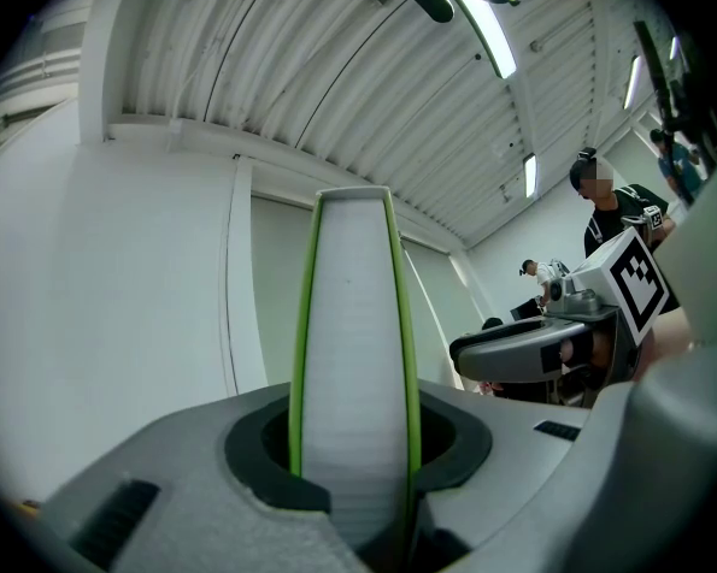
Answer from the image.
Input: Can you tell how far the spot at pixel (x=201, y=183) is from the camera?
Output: Roughly 68.6 cm.
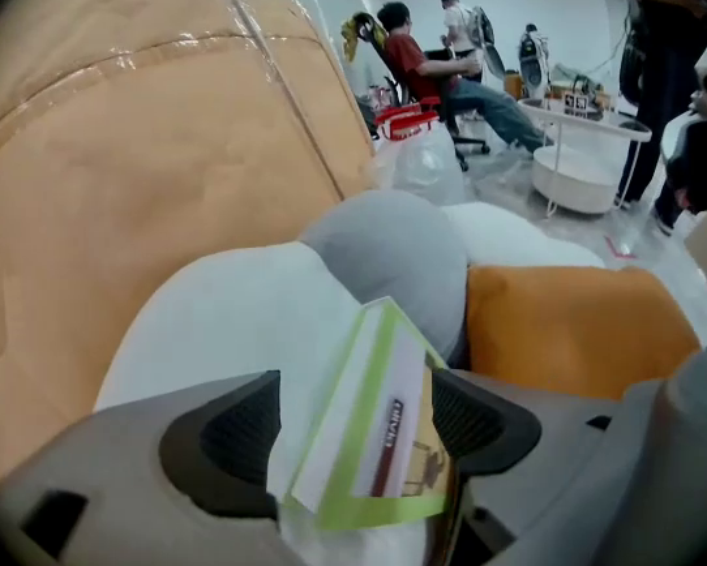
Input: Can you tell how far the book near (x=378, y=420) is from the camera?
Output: Roughly 11.8 cm.
